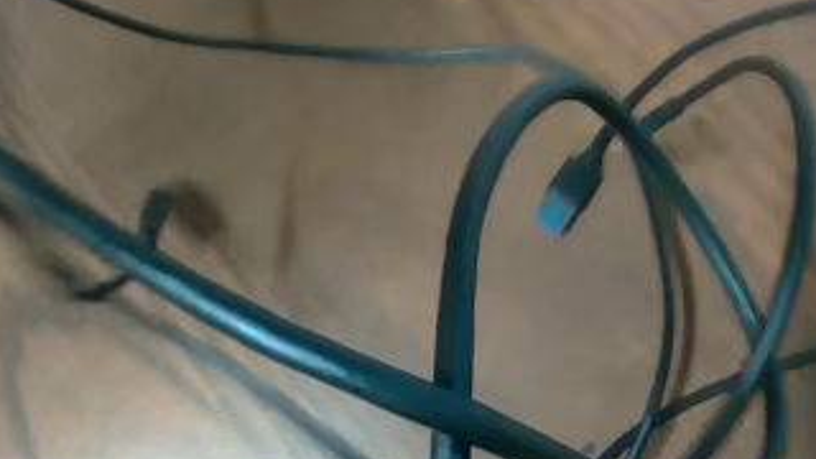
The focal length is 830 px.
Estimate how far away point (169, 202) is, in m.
0.344
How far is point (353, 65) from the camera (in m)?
0.354
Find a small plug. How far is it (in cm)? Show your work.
Position in the image: (575, 184)
Endpoints: (551, 232), (593, 148)
Size in pixels = sqrt((593 - 551)^2 + (232 - 148)^2) = 94 px
True size: about 3.8 cm
Distance from the camera = focal length * true size / size in pixels = 830 * 3.8 / 94 = 33.6 cm
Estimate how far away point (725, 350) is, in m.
0.300
